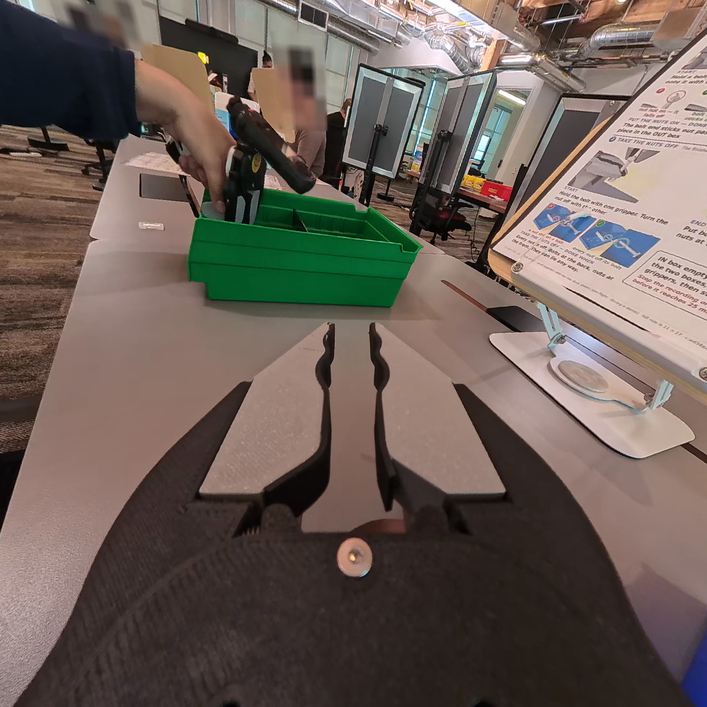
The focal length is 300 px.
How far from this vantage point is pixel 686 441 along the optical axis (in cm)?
34.7

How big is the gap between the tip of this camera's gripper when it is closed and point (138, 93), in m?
0.400

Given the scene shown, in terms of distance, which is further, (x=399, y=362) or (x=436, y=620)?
(x=399, y=362)

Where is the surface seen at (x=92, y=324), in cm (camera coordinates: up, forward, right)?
(2.8, 29.5, -26.0)

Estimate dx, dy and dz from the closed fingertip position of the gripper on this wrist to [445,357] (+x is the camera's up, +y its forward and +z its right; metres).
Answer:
(-0.019, 0.234, 0.120)

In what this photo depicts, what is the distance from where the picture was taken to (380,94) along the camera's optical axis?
111.1cm

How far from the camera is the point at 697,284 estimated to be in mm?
257

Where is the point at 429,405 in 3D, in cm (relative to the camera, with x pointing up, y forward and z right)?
(-1.5, 8.7, 2.2)

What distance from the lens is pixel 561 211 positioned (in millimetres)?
357

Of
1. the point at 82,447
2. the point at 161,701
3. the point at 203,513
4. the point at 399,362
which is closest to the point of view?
the point at 161,701

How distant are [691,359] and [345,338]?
31.1cm

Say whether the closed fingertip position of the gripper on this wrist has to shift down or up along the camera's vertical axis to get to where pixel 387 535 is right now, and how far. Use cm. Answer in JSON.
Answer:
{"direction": "down", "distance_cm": 4.7}

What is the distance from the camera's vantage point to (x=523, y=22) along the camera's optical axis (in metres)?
4.851

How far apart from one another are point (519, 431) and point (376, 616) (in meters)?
0.314

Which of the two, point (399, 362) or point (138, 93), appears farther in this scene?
point (138, 93)

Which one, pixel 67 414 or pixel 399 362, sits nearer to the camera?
pixel 399 362

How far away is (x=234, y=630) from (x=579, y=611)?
50 mm

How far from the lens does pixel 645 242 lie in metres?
0.291

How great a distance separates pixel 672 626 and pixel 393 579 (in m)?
0.281

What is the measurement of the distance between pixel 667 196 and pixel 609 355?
0.971ft

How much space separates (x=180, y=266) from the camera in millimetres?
432

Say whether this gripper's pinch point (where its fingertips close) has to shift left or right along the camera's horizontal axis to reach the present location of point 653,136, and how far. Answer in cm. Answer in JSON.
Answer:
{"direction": "right", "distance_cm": 32.0}

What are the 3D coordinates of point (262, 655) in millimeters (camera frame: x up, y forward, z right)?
(-40, 40, -12)

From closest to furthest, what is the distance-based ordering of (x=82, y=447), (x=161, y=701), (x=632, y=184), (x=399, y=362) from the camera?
(x=161, y=701), (x=399, y=362), (x=82, y=447), (x=632, y=184)

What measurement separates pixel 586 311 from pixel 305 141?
2.041m

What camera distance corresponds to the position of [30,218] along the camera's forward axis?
212.5cm

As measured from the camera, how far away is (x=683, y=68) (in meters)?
0.320
